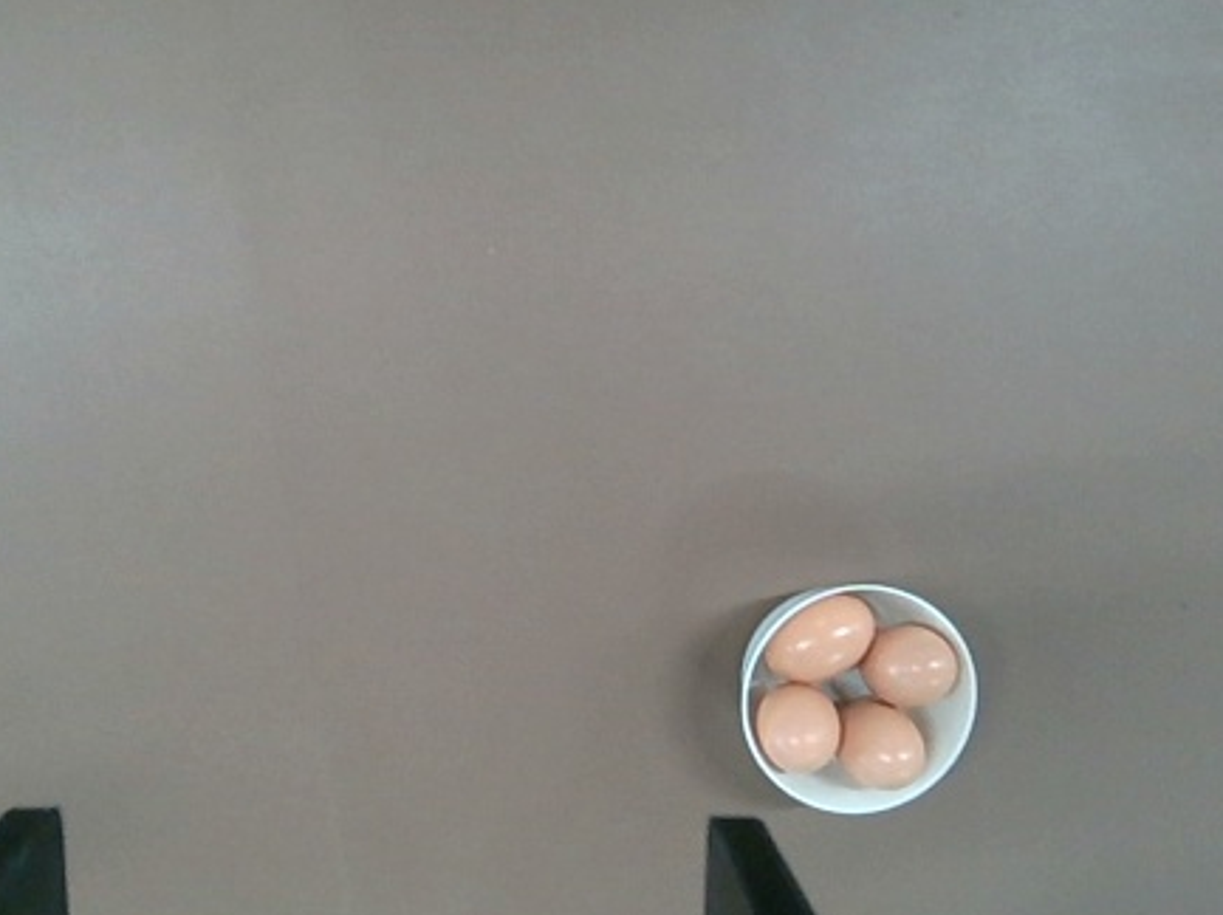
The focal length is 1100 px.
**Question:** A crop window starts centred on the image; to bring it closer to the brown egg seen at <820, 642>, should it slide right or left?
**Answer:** Right.

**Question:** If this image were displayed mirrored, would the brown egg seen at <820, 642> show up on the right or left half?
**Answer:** Left.

